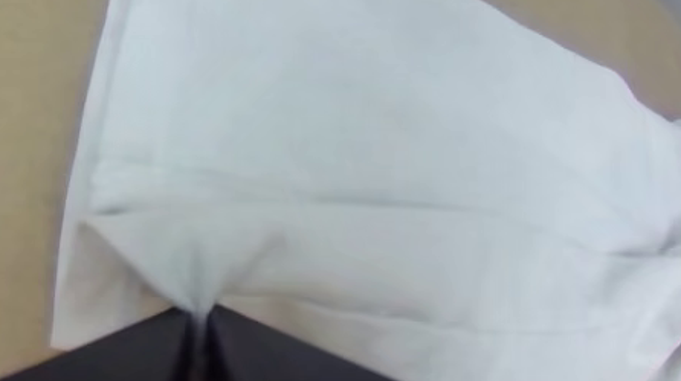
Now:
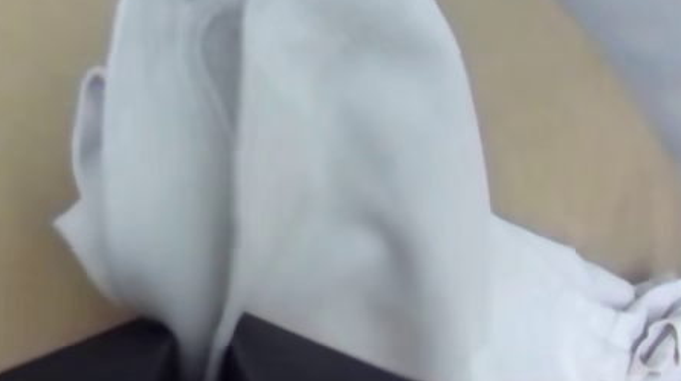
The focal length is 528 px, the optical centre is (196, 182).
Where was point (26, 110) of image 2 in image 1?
out of view
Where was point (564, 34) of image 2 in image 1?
out of view
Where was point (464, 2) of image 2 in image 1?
out of view
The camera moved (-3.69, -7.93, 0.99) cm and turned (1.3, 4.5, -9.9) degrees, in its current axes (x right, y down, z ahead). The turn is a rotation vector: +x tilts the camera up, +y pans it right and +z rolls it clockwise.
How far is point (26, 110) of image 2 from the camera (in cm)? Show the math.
Same point in image 1: out of view, so can't triangulate
Depth ≈ 17.6 cm
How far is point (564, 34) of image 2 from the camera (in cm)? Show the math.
Same point in image 1: out of view, so can't triangulate
Depth ≈ 32.5 cm
